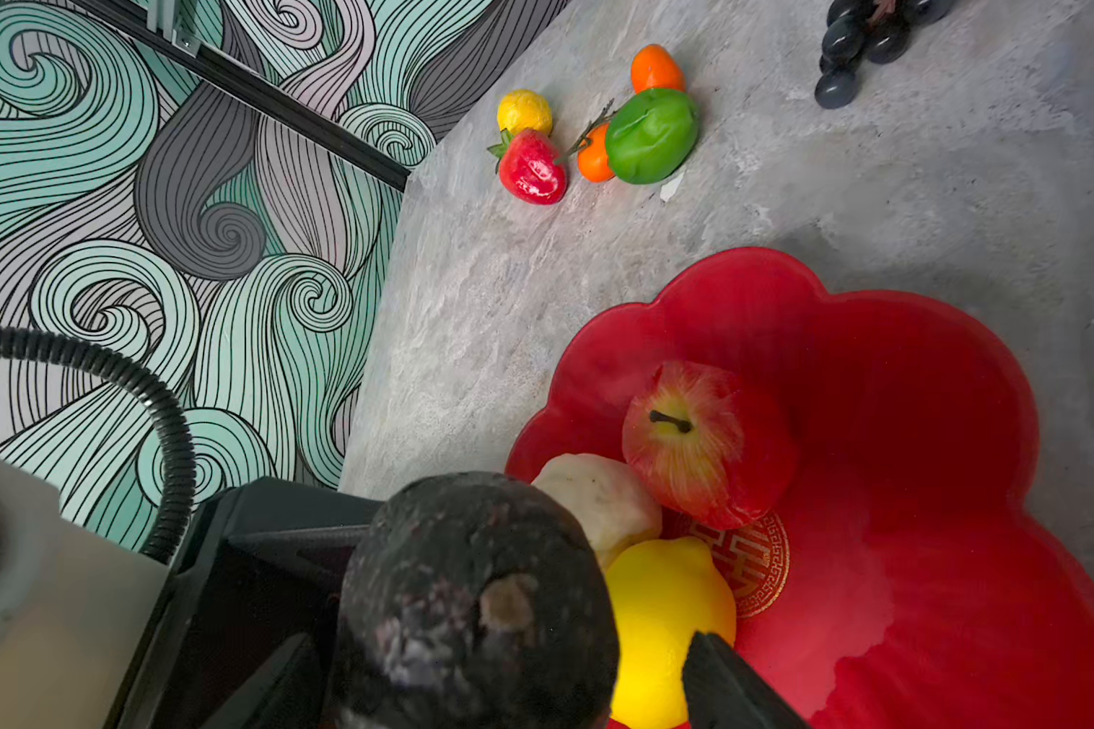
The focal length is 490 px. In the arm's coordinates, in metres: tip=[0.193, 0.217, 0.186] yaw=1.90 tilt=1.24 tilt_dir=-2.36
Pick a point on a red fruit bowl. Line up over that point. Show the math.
Red fruit bowl: pixel (929, 628)
Spot straight below the gripper: (493, 660)
Error right in the picture ~ 0.031 m
Error up in the picture ~ 0.013 m
Picture right, in the arm's axes = (cos(yaw), sin(yaw)) = (cos(1.90), sin(1.90)) = (-0.323, 0.946)
Picture up, in the arm's axes = (-sin(yaw), cos(yaw)) = (-0.946, -0.323)
Move = error right * picture right + error up * picture up = 0.031 * (-0.323, 0.946) + 0.013 * (-0.946, -0.323) = (-0.022, 0.025) m
Target = tip + move = (0.193, 0.217) + (-0.022, 0.025) = (0.171, 0.242) m
Length of the move = sqrt((-0.022)**2 + 0.025**2) = 0.033 m
Lined up to begin with (within 0.02 m)? 0.033 >= 0.02, so no
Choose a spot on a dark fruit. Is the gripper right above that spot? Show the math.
Dark fruit: pixel (476, 649)
Spot straight below the gripper: (493, 660)
Error right in the picture ~ 0.026 m (as if seen from straight overhead; perspective puts the point's pixel left of the landing spot)
Error up in the picture ~ -0.001 m
Picture right, in the arm's axes = (cos(yaw), sin(yaw)) = (cos(1.90), sin(1.90)) = (-0.323, 0.946)
Picture up, in the arm's axes = (-sin(yaw), cos(yaw)) = (-0.946, -0.323)
Move = error right * picture right + error up * picture up = 0.026 * (-0.323, 0.946) + (-0.001) * (-0.946, -0.323) = (-0.007, 0.025) m
Target = tip + move = (0.193, 0.217) + (-0.007, 0.025) = (0.186, 0.242) m
Length of the move = sqrt((-0.007)**2 + 0.025**2) = 0.026 m
Lined up (within 0.02 m)? 0.026 >= 0.02, so no
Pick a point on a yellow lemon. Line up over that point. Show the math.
Yellow lemon: pixel (669, 589)
Spot straight below the gripper: (493, 660)
Error right in the picture ~ -0.040 m (as if seen from straight overhead; perspective puts the point's pixel right of the landing spot)
Error up in the picture ~ 0.031 m
Picture right, in the arm's axes = (cos(yaw), sin(yaw)) = (cos(1.90), sin(1.90)) = (-0.323, 0.946)
Picture up, in the arm's axes = (-sin(yaw), cos(yaw)) = (-0.946, -0.323)
Move = error right * picture right + error up * picture up = -0.040 * (-0.323, 0.946) + 0.031 * (-0.946, -0.323) = (-0.016, -0.048) m
Target = tip + move = (0.193, 0.217) + (-0.016, -0.048) = (0.177, 0.169) m
Length of the move = sqrt((-0.016)**2 + (-0.048)**2) = 0.051 m
Lined up to begin with (within 0.02 m)? 0.051 >= 0.02, so no
